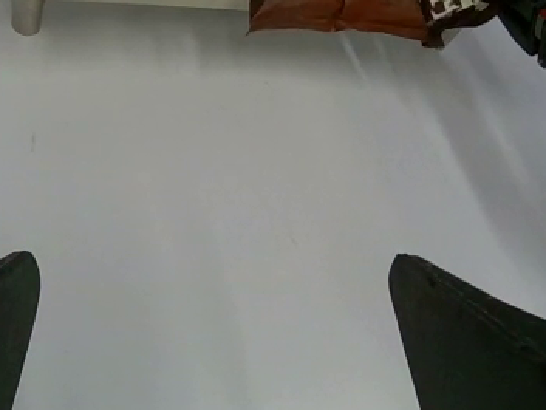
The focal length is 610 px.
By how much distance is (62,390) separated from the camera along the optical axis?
1.214ft

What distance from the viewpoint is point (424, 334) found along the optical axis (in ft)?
0.432

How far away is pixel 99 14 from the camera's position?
1.730 ft

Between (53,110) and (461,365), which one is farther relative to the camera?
(53,110)

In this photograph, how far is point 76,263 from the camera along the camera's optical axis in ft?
1.350

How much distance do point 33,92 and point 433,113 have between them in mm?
404

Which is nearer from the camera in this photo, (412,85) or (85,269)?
(85,269)

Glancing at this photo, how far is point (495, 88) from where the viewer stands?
0.716m

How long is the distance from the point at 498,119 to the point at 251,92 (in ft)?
0.993

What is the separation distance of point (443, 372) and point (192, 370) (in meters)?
0.314

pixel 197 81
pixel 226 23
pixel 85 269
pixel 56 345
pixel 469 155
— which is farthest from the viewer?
pixel 469 155

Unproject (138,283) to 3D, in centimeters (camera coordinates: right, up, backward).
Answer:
(-9.6, -5.6, -42.3)

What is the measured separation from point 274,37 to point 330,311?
0.285 metres

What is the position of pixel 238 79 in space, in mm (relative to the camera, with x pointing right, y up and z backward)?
(-32, 117, -558)

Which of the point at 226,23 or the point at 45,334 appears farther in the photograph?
the point at 226,23

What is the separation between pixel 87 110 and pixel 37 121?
0.041 meters

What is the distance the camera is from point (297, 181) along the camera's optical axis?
52.8 centimetres

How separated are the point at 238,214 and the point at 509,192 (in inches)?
12.14

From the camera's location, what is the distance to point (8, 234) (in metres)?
0.402

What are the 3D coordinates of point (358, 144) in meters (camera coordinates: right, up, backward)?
(0.080, 0.058, -0.580)

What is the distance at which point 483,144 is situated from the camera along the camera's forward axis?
65.6 cm

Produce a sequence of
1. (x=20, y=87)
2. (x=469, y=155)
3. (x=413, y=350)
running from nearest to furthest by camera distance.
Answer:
(x=413, y=350) → (x=20, y=87) → (x=469, y=155)

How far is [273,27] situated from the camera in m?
0.494
